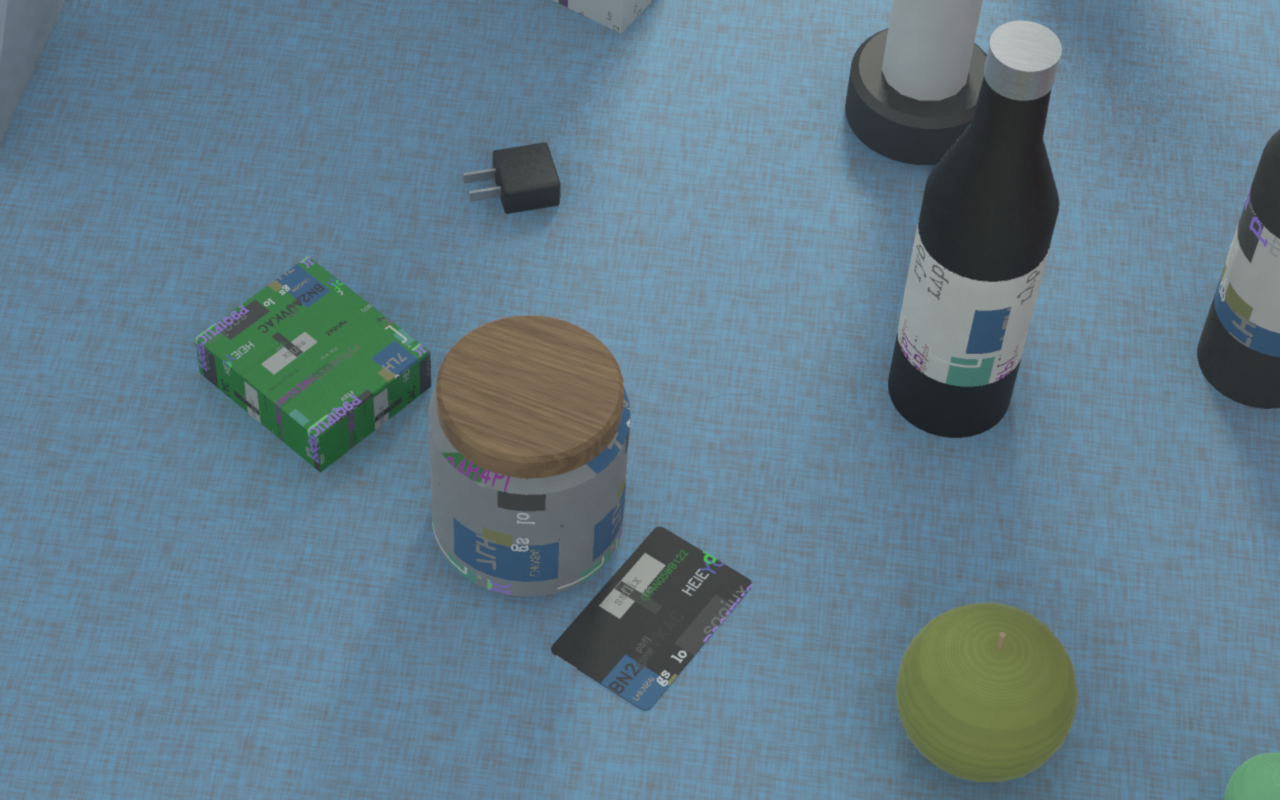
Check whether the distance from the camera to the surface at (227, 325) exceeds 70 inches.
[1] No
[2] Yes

1

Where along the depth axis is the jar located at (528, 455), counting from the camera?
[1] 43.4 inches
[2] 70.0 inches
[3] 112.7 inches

1

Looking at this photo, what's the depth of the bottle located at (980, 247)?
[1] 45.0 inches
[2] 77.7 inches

1

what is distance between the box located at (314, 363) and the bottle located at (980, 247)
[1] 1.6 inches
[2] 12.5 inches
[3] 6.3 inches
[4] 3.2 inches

2

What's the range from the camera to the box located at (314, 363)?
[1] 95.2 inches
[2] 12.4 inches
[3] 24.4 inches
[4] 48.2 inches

4

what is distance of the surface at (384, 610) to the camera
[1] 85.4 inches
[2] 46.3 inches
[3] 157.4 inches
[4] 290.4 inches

2

